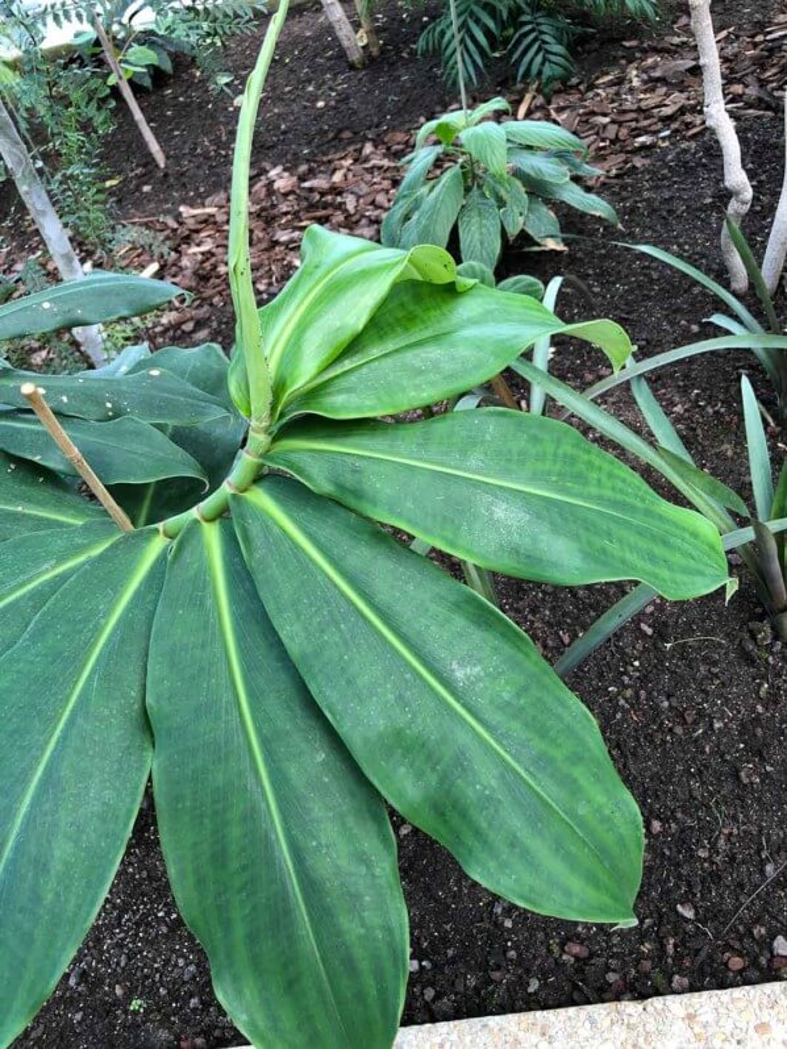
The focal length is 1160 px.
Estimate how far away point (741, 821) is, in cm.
98.2
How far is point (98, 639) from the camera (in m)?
0.748
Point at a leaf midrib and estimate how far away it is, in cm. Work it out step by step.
Pixel: (253, 742)
Edge pixels: (202, 529), (348, 1043)
Apparent span = √((348 - 202)² + (1043 - 529)²) = 534 px
Physical span ≈ 34.6 cm
Depth = focal length · physical span / apparent span = 1160 · 34.6 / 534 = 75.2 cm
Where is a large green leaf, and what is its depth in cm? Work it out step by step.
Pixel: (511, 499)
Edge pixels: (274, 444), (724, 558)
Apparent span = √((724 - 274)² + (558 - 444)²) = 464 px
Physical span ≈ 30.2 cm
Depth = focal length · physical span / apparent span = 1160 · 30.2 / 464 = 75.5 cm
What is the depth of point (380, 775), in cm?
68.5
